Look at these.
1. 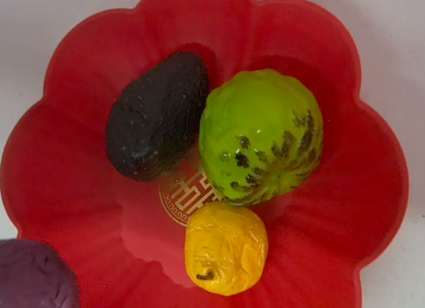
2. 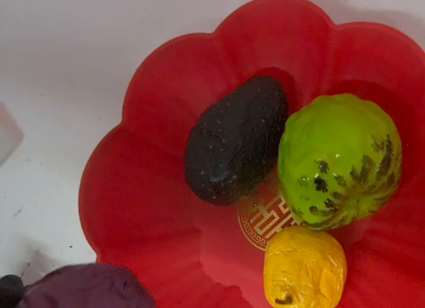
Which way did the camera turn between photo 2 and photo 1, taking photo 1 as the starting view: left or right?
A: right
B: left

B: left

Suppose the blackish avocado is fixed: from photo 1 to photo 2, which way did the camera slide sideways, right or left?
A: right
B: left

B: left

